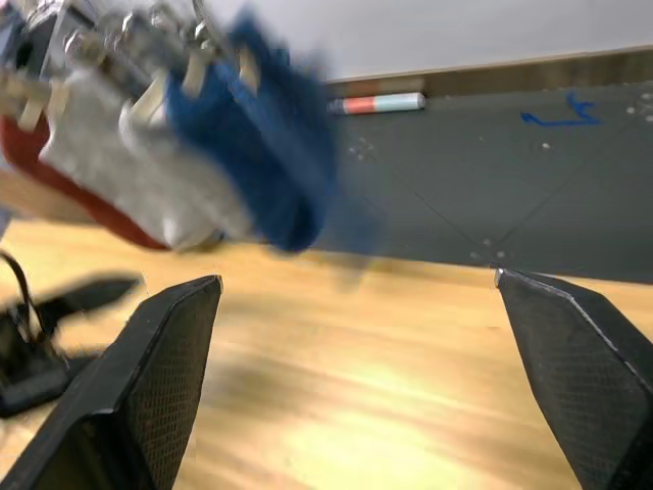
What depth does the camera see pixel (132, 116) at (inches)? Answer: Approximately 8.9 inches.
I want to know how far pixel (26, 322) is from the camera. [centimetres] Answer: Approximately 24.5 centimetres.
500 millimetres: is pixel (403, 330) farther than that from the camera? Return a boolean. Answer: False
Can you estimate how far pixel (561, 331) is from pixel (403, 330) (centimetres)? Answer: Approximately 24.1 centimetres.
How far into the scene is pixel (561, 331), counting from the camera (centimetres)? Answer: Approximately 7.7 centimetres.
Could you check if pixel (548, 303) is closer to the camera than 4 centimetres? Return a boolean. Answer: False
